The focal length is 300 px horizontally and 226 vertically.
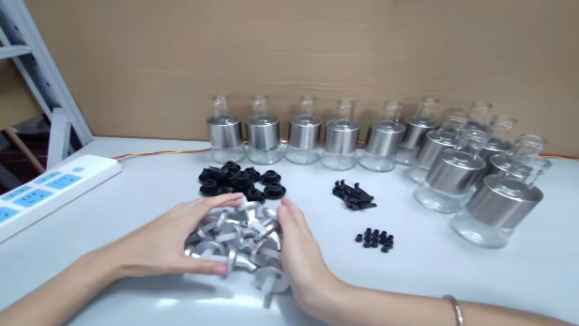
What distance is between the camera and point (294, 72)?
0.445 meters

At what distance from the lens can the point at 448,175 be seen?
387 mm

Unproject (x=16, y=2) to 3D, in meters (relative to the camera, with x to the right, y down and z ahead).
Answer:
(-0.386, -0.298, 0.383)

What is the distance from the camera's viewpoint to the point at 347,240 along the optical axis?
36.9 cm

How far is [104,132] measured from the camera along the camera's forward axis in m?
0.582

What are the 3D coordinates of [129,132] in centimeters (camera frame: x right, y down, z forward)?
(-30.6, -7.9, 56.3)

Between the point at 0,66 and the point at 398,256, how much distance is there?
2.179 feet

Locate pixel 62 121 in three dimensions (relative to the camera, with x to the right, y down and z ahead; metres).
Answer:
(-0.414, -0.102, 0.533)

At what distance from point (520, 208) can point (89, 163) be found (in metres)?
0.586

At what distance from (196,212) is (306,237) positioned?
0.122m

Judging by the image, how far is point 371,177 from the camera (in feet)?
1.592

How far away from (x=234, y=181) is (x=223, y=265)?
0.166 m

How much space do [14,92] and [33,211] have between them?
27.6 centimetres

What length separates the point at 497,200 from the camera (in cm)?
33.1

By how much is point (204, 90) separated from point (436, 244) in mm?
433

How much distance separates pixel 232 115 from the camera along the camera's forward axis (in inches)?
18.65

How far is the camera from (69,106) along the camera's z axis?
0.524m

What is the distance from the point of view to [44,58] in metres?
0.451
